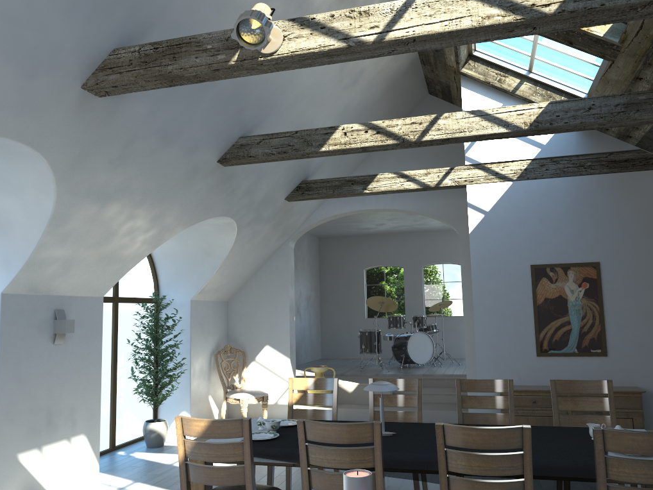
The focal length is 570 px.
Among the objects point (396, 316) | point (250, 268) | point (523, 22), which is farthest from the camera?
point (396, 316)

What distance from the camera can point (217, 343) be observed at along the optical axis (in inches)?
335

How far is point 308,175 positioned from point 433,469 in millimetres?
4867

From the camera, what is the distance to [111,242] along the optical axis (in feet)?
17.7

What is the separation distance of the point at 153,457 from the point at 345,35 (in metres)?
5.26

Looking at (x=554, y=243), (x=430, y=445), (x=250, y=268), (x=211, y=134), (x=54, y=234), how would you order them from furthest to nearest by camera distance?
(x=250, y=268) → (x=554, y=243) → (x=211, y=134) → (x=54, y=234) → (x=430, y=445)

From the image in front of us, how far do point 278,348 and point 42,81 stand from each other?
19.2 feet

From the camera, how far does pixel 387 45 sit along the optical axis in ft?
10.7

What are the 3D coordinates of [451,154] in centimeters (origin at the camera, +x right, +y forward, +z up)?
(182, 826, 132)

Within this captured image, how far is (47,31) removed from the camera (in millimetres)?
3284

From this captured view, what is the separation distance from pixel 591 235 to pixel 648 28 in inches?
108

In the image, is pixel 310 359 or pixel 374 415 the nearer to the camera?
pixel 374 415

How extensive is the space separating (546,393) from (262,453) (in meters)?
3.75

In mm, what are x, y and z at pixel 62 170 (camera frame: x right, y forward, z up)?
(-1955, 4212, 549)

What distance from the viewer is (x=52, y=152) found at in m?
4.01

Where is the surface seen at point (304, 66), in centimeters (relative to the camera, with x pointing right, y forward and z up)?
(-14, 351, 110)

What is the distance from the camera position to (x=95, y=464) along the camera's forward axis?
5.79m

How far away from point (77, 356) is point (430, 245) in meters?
9.20

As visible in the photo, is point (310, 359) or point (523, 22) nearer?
point (523, 22)

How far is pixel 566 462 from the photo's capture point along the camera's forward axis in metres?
3.13

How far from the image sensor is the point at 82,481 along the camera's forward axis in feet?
18.3

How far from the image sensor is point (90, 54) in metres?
3.62

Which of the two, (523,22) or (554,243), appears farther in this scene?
(554,243)
